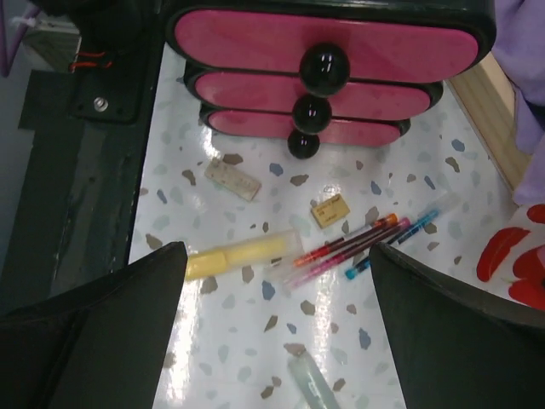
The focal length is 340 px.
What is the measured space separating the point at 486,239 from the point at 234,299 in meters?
0.261

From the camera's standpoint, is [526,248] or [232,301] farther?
[232,301]

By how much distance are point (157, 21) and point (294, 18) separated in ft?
0.840

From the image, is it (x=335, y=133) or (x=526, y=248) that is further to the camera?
(x=335, y=133)

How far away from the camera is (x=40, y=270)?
0.314 metres

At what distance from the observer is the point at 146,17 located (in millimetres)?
347

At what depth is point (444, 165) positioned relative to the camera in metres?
0.351

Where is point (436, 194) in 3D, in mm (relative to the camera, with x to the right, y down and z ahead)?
(163, -15, 345)

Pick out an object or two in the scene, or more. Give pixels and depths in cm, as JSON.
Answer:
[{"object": "white speckled terrazzo desk", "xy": [230, 358], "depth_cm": 31.2}]

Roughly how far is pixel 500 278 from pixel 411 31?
0.551 ft

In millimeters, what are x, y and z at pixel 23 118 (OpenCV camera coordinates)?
(-262, -93, 339)

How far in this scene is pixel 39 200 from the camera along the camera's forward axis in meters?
0.325

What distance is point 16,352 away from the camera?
0.055 meters

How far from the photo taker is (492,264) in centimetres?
23.5

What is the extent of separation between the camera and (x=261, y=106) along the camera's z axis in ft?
0.904

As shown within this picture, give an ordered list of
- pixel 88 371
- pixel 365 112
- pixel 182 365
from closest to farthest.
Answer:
pixel 88 371
pixel 365 112
pixel 182 365

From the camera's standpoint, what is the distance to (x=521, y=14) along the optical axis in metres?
0.339

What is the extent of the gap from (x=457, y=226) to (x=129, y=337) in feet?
1.096
